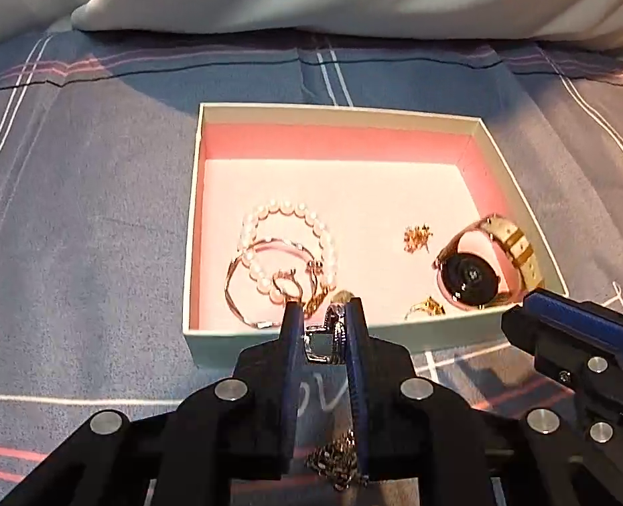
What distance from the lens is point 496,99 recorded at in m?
0.36

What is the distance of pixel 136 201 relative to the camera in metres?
0.25

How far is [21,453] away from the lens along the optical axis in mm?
154

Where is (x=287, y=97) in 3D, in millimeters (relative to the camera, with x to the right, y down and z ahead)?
(-21, -128, 321)

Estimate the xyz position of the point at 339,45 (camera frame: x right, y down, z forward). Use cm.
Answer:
(2.7, -20.6, 37.2)

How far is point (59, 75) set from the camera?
0.32 metres

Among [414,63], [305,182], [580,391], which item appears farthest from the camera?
[414,63]

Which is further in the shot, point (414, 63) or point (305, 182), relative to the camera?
point (414, 63)

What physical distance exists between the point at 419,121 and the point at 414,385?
227 mm

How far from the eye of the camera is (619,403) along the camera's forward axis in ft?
0.29

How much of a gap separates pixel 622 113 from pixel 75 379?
23.67 inches

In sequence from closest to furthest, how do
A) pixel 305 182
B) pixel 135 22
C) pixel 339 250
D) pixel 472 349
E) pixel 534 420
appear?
pixel 534 420, pixel 472 349, pixel 339 250, pixel 305 182, pixel 135 22

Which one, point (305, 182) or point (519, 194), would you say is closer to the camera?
point (519, 194)

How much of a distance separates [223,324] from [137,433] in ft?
0.46

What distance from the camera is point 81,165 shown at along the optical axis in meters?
0.26

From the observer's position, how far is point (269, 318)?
0.722ft

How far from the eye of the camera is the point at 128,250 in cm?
23.0

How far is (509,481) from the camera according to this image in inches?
2.64

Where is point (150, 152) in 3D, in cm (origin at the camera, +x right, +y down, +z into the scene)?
(-11.7, -7.0, 27.5)

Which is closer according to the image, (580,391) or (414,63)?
(580,391)

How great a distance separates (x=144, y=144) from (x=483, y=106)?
1.004ft

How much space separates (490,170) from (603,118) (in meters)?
0.26

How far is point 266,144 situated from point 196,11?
14.8cm
